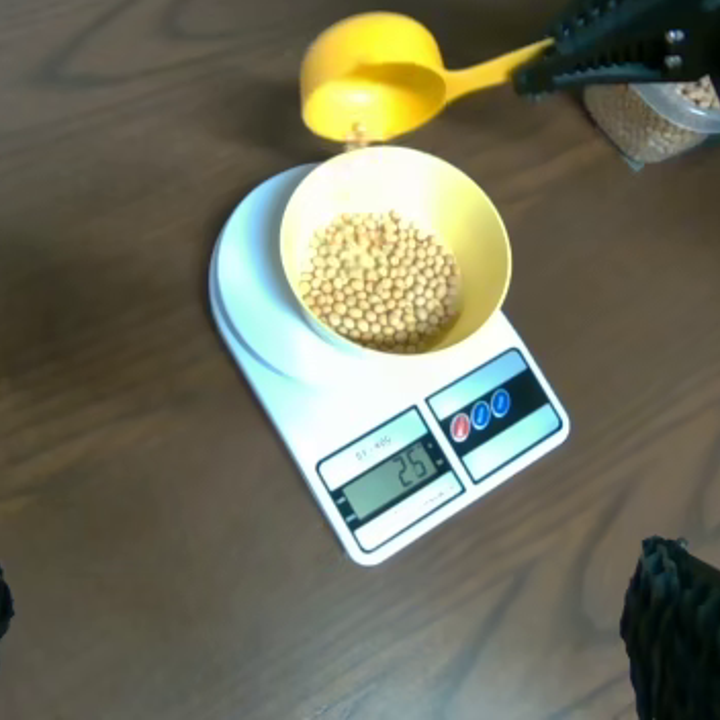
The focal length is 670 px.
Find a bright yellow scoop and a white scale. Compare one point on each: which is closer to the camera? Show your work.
Bright yellow scoop: at (367, 76), depth ≈ 27.8 cm
White scale: at (391, 444), depth ≈ 36.6 cm
Depths: 27.8 < 36.6
Answer: bright yellow scoop
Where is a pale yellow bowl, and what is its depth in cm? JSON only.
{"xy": [393, 250], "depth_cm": 37.9}
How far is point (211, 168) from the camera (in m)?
0.436
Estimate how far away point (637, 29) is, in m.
0.250
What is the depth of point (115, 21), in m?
0.468
